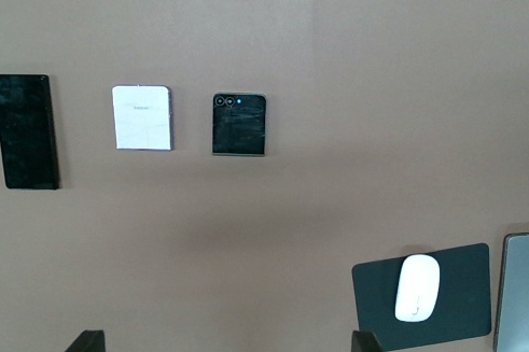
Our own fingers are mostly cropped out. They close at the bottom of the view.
Determine the axial distance between the fingertips and the small squarish black phone at (238, 113). Answer: around 16.1 inches
how far is the small squarish black phone at (238, 113) off the gripper line vertically in the hand cam Answer: up: 4.7 inches
